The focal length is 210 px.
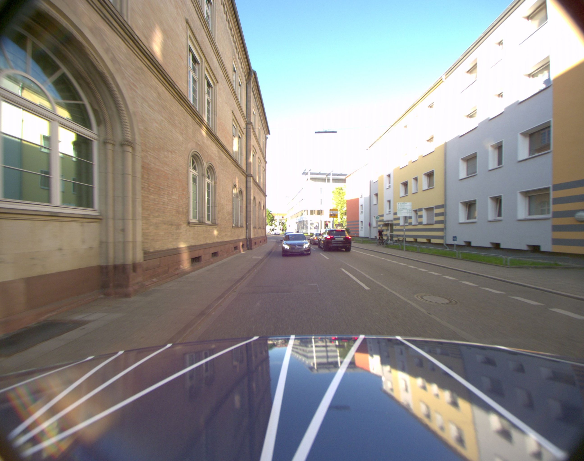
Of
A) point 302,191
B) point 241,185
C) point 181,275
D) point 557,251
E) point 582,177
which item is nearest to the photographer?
point 181,275

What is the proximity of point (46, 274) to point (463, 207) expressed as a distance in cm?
1796

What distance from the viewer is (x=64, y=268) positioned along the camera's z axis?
3.73m

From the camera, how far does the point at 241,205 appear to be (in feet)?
49.8

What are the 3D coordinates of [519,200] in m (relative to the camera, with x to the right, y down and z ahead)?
(10.69, -1.50, 9.68)

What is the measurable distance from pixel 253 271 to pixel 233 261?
247 cm

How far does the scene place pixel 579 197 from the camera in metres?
7.63

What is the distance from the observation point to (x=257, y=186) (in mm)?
19385

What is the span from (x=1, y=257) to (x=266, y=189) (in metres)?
23.3

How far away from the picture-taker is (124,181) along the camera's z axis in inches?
175

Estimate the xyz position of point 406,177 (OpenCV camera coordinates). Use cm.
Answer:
(1039, -501, 1877)

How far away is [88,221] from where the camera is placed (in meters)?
4.20

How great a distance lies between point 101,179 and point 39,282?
7.00 ft

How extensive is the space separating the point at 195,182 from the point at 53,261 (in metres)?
5.38

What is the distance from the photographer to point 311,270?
852 centimetres

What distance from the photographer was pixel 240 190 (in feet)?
47.9

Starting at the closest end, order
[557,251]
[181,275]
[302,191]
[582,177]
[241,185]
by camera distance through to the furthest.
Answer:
[181,275]
[582,177]
[557,251]
[241,185]
[302,191]

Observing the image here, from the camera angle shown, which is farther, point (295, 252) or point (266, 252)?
point (266, 252)

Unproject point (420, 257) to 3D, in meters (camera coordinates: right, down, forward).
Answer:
(7.30, 1.42, 11.80)

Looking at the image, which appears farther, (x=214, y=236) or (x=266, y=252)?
(x=266, y=252)

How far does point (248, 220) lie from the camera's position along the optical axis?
16232mm

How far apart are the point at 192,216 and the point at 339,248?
9965 millimetres
